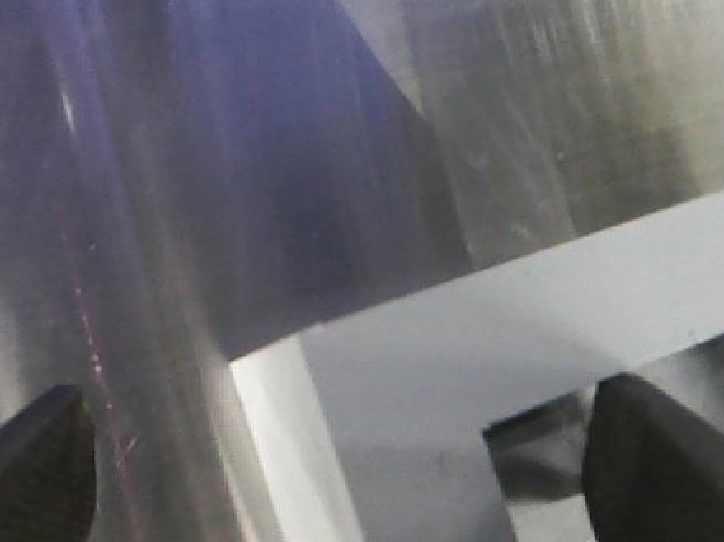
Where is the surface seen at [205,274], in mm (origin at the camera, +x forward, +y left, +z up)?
(192, 37, -1)

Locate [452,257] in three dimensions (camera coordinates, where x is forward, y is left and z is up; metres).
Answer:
(0.205, -0.023, 0.003)

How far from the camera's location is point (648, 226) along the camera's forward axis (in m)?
0.14

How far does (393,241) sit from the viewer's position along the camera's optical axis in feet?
0.66

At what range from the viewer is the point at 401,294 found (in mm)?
202

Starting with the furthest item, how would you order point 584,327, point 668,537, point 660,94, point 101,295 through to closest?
point 660,94, point 101,295, point 584,327, point 668,537

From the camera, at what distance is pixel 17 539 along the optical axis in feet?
0.31

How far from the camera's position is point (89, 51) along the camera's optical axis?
0.634ft

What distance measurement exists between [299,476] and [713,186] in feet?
0.48

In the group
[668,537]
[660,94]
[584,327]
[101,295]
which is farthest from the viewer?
[660,94]

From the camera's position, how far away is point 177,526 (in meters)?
0.18

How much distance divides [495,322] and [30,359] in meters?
0.11

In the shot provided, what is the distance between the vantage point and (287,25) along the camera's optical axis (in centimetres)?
20.8

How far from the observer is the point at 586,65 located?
0.737 ft

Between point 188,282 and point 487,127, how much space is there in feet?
0.29

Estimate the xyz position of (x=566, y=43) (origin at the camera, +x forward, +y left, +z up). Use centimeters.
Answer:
(22.5, -5.7, 6.3)

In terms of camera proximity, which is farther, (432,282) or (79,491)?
(432,282)

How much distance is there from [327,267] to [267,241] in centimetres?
1.6

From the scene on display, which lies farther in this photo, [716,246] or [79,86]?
[79,86]

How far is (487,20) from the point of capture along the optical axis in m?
0.22

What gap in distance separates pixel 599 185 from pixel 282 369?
0.12 m

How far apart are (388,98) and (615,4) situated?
0.07 metres
